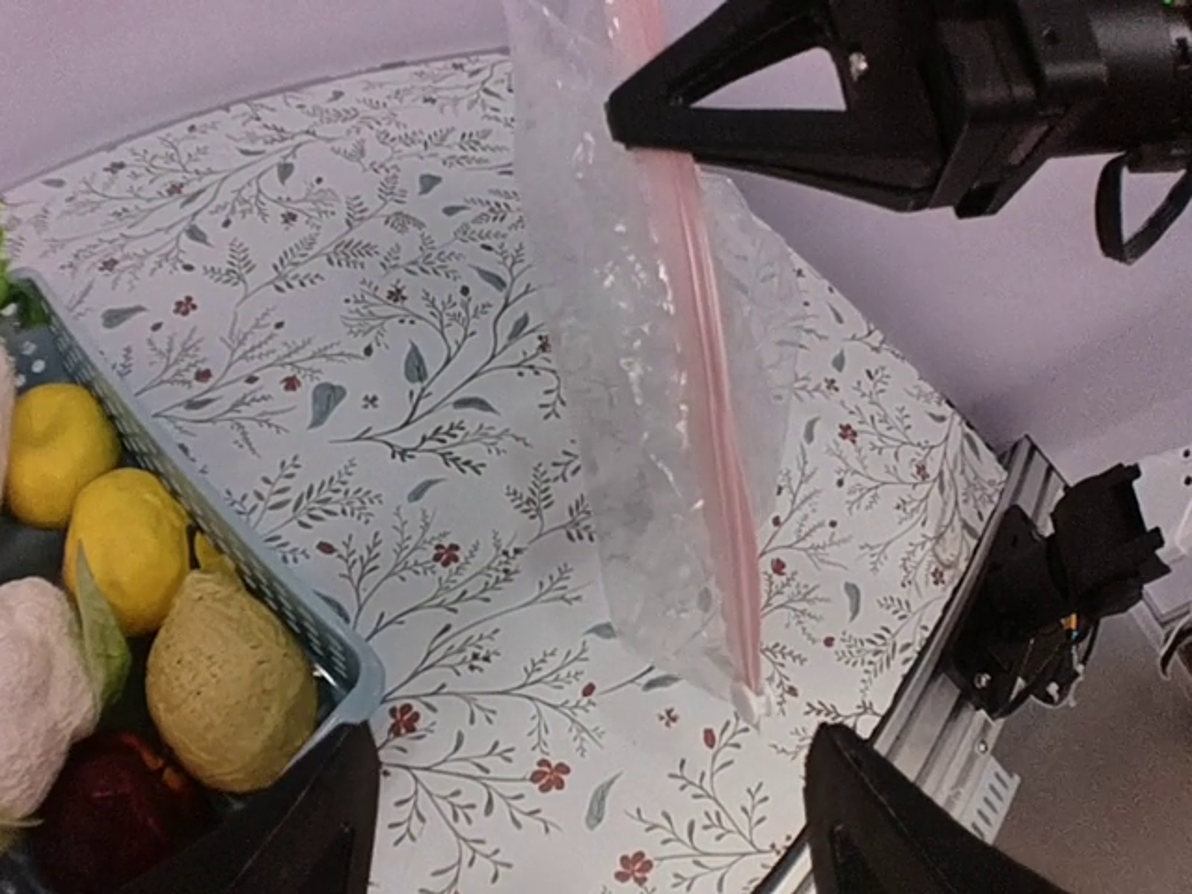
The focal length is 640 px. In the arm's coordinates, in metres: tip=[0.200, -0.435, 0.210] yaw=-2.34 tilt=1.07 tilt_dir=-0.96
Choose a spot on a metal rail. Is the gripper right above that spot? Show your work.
Metal rail: at (917, 723)
Where the gripper would land: (449, 792)
Offset right in the image ≈ 0.284 m
Offset up in the image ≈ 0.030 m
Image right, in the arm's axes = (cos(yaw), sin(yaw)) = (cos(-2.34), sin(-2.34)) = (-0.696, -0.718)
Image up, in the arm's axes = (-sin(yaw), cos(yaw)) = (0.718, -0.696)
Move = offset right * image right + offset up * image up = 0.284 * (-0.696, -0.718) + 0.030 * (0.718, -0.696) = (-0.176, -0.225) m
Target = tip + move = (0.200, -0.435) + (-0.176, -0.225) = (0.024, -0.660) m
Length of the move = sqrt((-0.176)^2 + (-0.225)^2) = 0.286 m
Lined up (within 0.02 m)? 0.286 >= 0.02, so no
